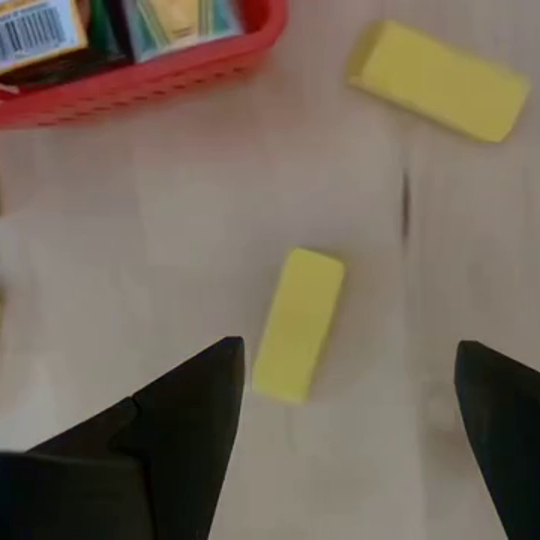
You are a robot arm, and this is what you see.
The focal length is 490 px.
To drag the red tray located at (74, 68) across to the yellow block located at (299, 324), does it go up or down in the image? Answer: down
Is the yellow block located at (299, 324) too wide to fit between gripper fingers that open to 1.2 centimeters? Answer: yes
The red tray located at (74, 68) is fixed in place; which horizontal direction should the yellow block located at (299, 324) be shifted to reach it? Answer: left
